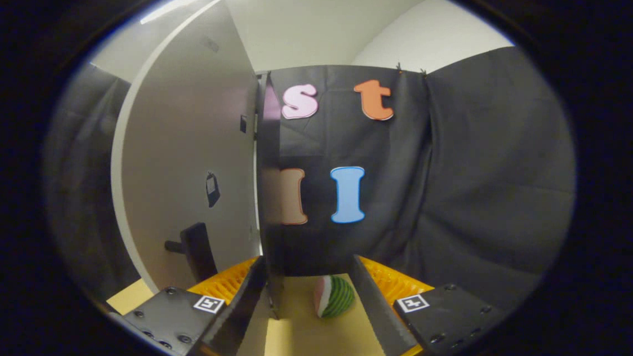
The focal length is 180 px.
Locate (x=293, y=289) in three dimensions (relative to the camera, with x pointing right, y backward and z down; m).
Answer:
(-0.108, -0.707, 0.602)

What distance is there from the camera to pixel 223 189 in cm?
27.6

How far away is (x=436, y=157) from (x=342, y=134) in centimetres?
48.8

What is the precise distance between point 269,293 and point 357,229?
0.550 m

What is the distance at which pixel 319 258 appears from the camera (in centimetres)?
86.1

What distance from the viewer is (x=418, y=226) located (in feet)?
2.704

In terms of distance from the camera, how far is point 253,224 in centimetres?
41.2

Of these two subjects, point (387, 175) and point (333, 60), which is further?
point (333, 60)

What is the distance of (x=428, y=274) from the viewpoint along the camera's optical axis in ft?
2.180

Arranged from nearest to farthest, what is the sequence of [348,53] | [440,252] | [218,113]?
[218,113] < [440,252] < [348,53]

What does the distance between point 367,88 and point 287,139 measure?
0.514 m

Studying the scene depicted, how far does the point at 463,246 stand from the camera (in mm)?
518

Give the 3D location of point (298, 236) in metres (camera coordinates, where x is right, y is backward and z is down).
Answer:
(-0.091, -0.859, 0.335)

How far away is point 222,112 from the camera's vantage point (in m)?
0.252

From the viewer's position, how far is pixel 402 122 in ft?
2.632

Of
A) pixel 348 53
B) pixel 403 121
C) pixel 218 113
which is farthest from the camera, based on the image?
pixel 348 53

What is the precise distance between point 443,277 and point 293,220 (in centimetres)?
81.4

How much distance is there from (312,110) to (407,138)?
49.1 cm

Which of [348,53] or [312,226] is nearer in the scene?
[312,226]

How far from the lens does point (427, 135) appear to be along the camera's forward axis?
781 millimetres

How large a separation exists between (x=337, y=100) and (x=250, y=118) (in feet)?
1.910

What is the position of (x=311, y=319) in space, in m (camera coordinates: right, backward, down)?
(-0.018, -0.495, 0.620)

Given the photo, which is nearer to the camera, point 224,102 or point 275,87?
point 224,102
